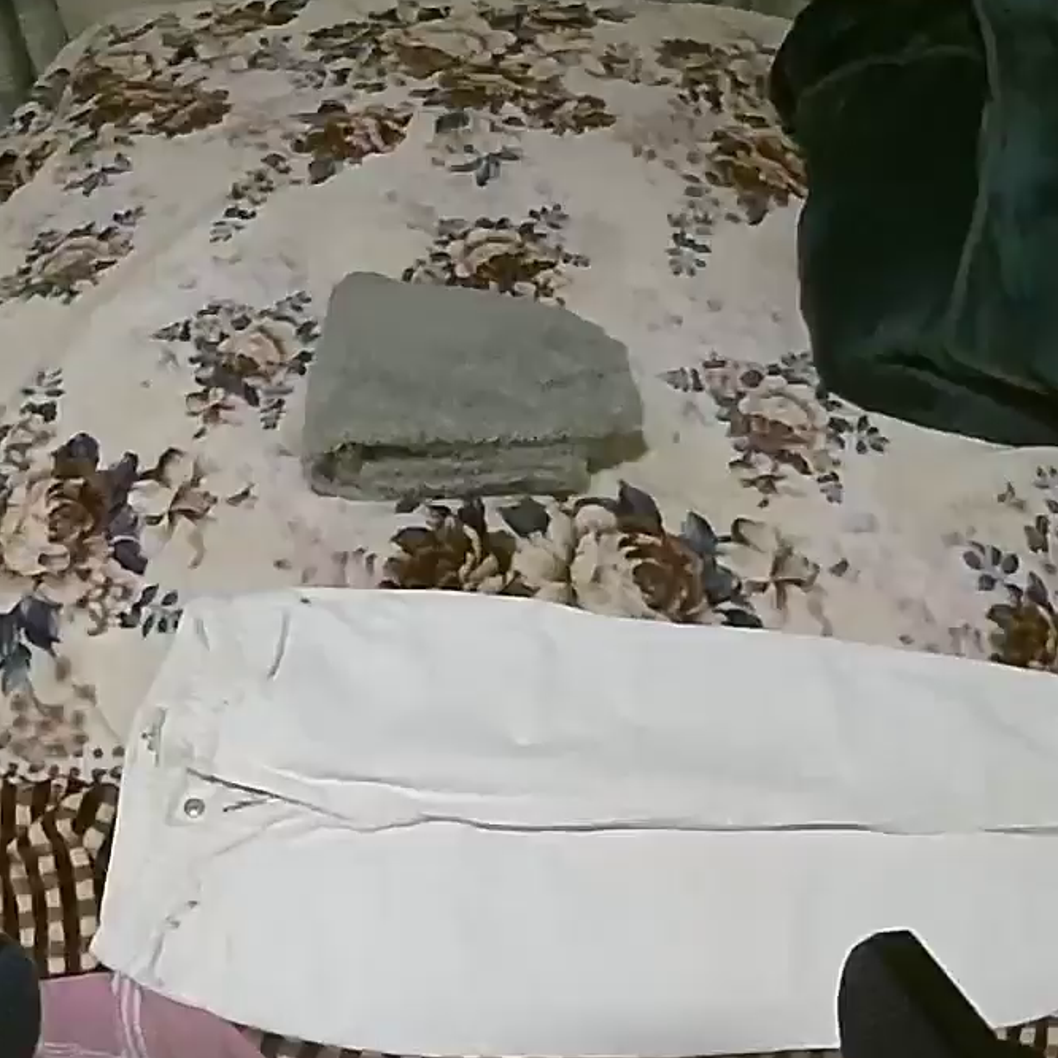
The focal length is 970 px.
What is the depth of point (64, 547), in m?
0.859
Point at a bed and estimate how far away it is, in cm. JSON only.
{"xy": [267, 242], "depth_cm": 107.2}
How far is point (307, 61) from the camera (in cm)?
131.5
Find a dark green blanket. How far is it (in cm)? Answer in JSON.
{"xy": [1047, 226], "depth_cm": 76.9}
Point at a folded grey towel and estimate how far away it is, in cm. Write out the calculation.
Pixel: (466, 383)
Opposite edges: (307, 377), (641, 431)
Size in pixels = √((641 - 307)² + (431 - 377)²) = 338 px
Actual size ≈ 30.4 cm
Depth = focal length × actual size / size in pixels = 970 × 30.4 / 338 = 87.2 cm
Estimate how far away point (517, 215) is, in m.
1.082
